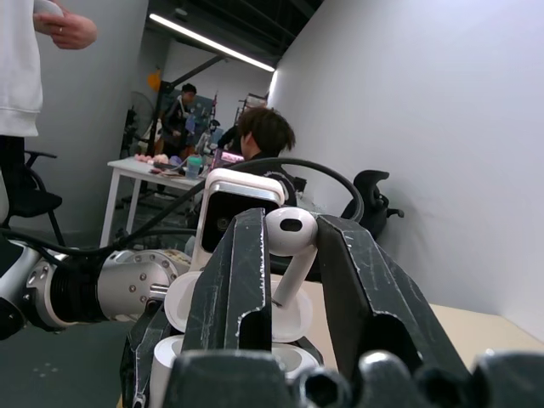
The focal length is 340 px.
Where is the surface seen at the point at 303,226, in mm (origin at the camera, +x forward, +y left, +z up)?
(100, -10, -7)

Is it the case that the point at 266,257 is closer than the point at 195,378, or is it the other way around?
the point at 195,378

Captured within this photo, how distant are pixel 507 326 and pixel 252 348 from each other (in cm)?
88.7

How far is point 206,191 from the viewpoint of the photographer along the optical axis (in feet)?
0.607

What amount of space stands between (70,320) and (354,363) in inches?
11.22

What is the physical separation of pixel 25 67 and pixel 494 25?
4.267ft

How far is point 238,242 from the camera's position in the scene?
75mm

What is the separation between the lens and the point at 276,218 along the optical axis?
0.101m

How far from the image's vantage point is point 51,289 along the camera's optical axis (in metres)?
0.266

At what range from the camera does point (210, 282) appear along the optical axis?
6.6 cm

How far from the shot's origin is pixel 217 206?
0.180 metres

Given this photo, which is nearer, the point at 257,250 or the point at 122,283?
the point at 257,250

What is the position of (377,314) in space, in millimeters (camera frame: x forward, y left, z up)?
(60, -20, -20)

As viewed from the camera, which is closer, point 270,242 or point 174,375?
point 174,375

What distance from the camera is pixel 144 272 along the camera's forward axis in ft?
0.848

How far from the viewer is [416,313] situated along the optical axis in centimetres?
6.1

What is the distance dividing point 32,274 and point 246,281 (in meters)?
0.283
